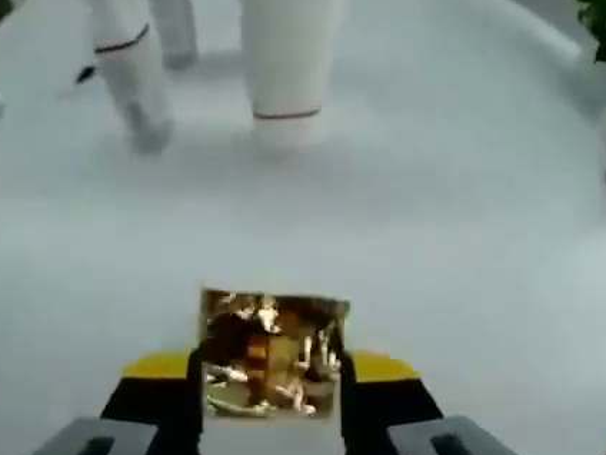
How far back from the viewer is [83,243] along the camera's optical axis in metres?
0.154

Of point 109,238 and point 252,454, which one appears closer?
point 252,454

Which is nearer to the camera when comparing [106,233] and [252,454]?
[252,454]

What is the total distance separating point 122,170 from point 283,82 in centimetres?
12.4

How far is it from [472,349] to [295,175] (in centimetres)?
16.1

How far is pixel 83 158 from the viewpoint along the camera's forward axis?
0.587 ft

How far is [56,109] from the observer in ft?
0.644

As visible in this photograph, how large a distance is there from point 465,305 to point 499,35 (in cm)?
52.7

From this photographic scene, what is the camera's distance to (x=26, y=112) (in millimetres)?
192

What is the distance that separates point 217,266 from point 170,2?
0.198m

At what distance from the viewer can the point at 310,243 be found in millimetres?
175

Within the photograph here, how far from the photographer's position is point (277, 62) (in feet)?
0.436

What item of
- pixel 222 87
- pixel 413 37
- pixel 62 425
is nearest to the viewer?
pixel 62 425

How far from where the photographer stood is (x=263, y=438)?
12.7 centimetres

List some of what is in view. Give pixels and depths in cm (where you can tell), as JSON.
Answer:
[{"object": "shiny gold jar", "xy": [272, 352], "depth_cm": 10.6}, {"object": "red band", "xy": [122, 46]}, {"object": "white table", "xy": [462, 251], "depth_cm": 18.6}, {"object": "grey bottle", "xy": [172, 0], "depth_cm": 16.6}, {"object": "tall white tube", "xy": [295, 7], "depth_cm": 10.7}]

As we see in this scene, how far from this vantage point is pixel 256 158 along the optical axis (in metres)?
0.195

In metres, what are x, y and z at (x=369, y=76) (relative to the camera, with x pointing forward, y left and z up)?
(0.249, -0.063, 0.136)

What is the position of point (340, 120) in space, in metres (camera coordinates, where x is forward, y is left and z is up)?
(0.219, -0.030, 0.080)
